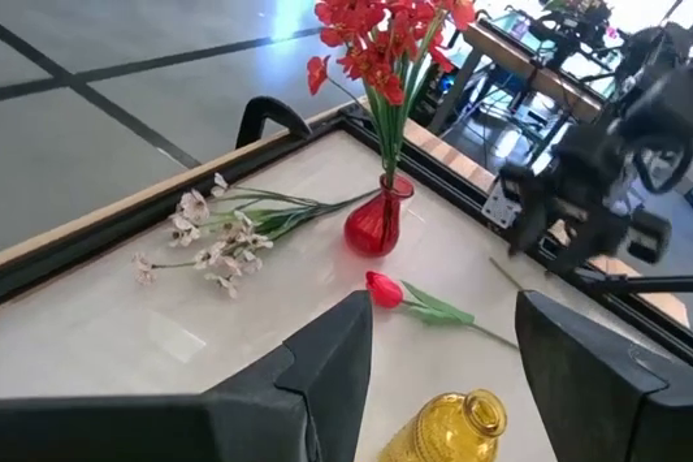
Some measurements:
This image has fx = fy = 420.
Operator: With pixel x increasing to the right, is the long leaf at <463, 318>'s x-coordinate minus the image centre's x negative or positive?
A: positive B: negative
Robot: A
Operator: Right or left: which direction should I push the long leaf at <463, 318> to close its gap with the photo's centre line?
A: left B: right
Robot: A
